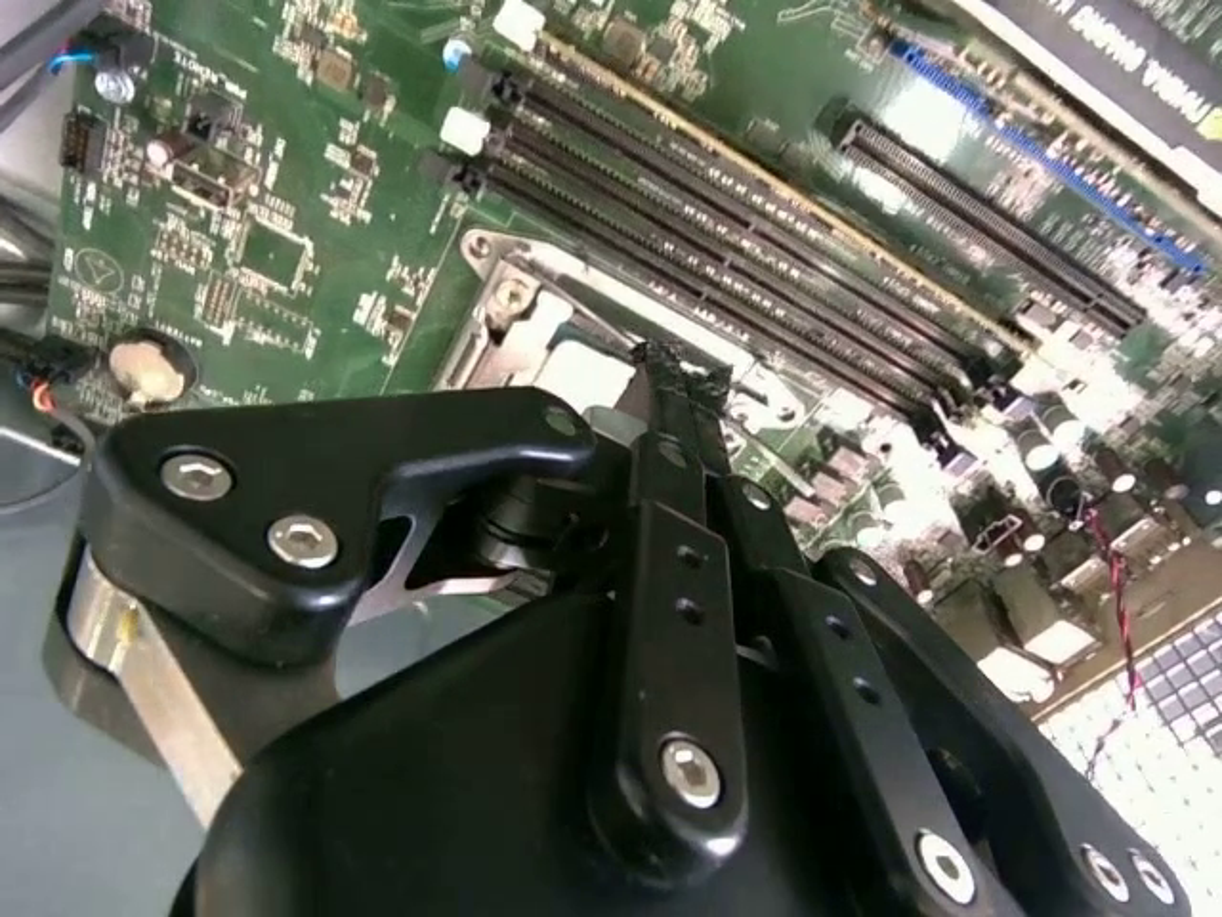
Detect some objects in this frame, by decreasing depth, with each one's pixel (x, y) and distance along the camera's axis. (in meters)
- red and black wire: [1117, 572]; 0.205 m
- green motherboard: [268, 199]; 0.184 m

